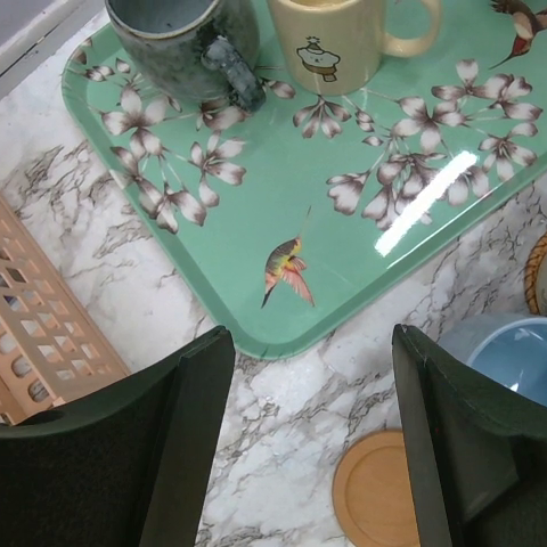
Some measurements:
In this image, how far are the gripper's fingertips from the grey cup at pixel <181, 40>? 22.9cm
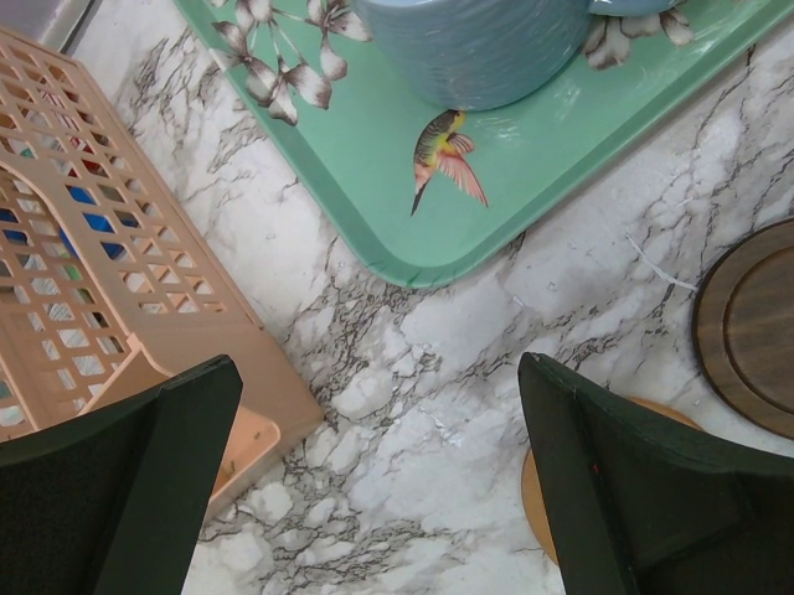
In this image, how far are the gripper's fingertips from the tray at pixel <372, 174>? 14.1cm
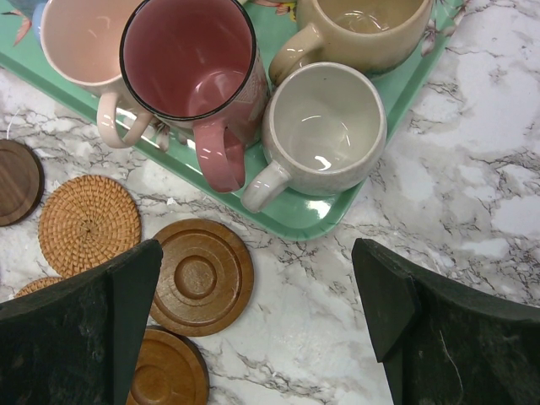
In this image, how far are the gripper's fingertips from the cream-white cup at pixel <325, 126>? 18.7cm
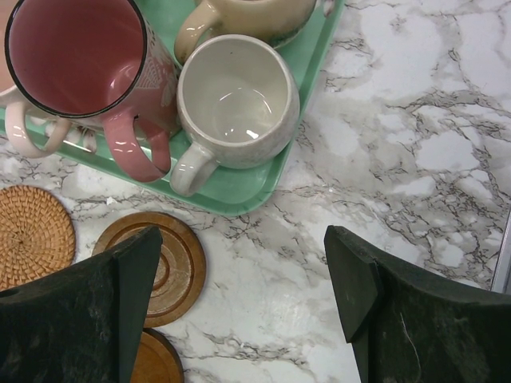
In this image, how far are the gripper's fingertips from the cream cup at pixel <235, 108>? 17.4cm
